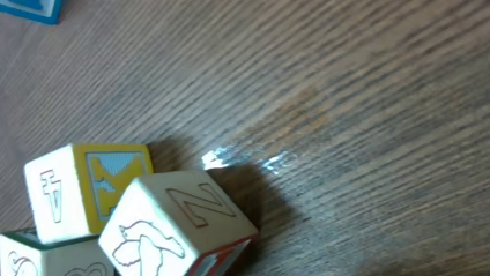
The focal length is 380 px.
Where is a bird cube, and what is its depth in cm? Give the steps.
Location: (80, 176)
Edges: (83, 144), (100, 233)
Size in the image = sqrt((100 - 83)^2 + (233 - 144)^2) = 91 px
Actual size ≈ 2.9 cm
Depth = focal length * actual size / size in the image = 380 * 2.9 / 91 = 12.1 cm
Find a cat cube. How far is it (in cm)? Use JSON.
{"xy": [57, 275], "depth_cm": 13.6}
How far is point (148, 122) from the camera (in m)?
0.141
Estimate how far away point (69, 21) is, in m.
0.157
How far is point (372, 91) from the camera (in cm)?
10.1
